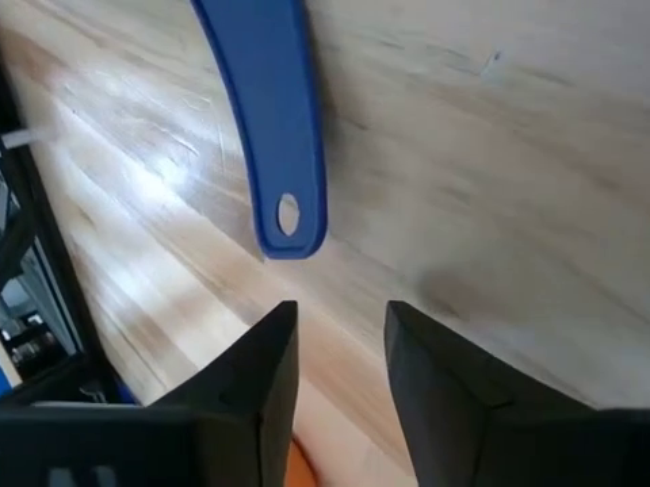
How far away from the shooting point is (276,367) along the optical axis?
0.07 metres

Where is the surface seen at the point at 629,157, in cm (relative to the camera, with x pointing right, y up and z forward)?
(4.3, 1.2, 6.4)

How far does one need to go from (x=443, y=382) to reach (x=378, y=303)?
1.79 inches

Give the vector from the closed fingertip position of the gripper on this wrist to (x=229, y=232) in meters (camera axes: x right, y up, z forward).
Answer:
(-0.041, 0.023, 0.054)

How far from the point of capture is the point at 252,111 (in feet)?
0.36

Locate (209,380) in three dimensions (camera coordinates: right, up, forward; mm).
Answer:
(-17, -20, 64)

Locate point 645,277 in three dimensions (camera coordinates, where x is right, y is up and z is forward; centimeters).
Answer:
(4.9, -0.5, 6.9)

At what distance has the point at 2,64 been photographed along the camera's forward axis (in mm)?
304

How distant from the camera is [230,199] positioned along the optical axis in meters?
0.15

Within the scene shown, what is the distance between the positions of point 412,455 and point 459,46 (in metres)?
0.08

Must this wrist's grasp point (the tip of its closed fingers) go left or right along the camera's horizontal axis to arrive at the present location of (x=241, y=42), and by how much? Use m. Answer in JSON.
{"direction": "left", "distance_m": 0.024}

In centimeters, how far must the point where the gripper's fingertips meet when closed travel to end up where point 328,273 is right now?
2.0

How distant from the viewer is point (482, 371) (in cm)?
7.0

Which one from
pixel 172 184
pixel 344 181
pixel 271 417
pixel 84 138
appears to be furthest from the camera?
pixel 84 138

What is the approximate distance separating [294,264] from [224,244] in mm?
46

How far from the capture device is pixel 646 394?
0.247ft

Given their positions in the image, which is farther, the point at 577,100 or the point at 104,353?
the point at 104,353

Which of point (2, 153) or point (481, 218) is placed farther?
point (2, 153)

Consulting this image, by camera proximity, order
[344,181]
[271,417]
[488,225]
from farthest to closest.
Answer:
[344,181] > [488,225] > [271,417]

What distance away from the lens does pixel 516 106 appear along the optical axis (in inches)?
2.81

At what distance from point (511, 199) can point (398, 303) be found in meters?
0.04

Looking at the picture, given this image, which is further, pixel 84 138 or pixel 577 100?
pixel 84 138

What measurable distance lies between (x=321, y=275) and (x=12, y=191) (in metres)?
0.35

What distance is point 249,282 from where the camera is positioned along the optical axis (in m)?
0.17

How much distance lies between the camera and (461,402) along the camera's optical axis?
0.214 ft

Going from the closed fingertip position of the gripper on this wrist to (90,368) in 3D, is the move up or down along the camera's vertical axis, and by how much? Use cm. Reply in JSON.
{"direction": "down", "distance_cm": 13.1}

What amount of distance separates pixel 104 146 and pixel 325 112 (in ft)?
0.56
